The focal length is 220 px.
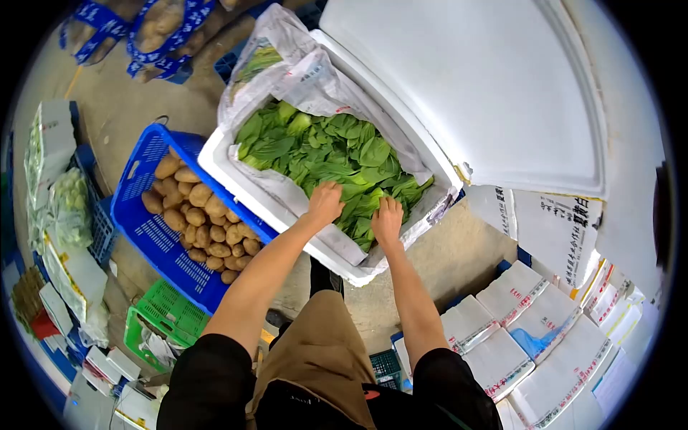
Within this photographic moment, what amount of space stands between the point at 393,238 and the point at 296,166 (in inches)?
13.20

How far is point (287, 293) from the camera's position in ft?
3.937

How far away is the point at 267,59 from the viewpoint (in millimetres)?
380

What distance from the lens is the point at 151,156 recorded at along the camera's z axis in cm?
60.3

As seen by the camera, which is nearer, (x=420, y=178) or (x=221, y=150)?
(x=221, y=150)

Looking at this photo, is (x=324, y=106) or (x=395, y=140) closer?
(x=324, y=106)

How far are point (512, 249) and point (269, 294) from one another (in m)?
1.817

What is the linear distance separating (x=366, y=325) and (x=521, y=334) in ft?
3.299

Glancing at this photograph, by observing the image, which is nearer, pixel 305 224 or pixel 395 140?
pixel 305 224

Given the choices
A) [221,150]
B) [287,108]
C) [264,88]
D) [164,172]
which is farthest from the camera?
[164,172]

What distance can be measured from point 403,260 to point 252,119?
0.515 metres

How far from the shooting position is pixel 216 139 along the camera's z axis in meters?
0.445

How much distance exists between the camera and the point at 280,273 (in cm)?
35.7

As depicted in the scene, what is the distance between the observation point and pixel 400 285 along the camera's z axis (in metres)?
0.435

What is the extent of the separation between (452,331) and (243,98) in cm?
142.5

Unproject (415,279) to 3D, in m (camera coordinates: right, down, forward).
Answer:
(0.166, 0.128, 0.422)

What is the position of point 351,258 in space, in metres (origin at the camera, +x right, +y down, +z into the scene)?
(0.050, 0.125, 0.669)

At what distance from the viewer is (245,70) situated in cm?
40.0

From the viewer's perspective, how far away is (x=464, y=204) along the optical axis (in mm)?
1094

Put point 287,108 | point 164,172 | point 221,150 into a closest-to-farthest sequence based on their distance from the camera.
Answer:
point 221,150
point 287,108
point 164,172

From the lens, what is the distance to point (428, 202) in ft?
2.061

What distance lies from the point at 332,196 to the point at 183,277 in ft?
2.440

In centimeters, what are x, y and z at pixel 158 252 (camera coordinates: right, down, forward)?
(-73.5, 14.8, 69.7)
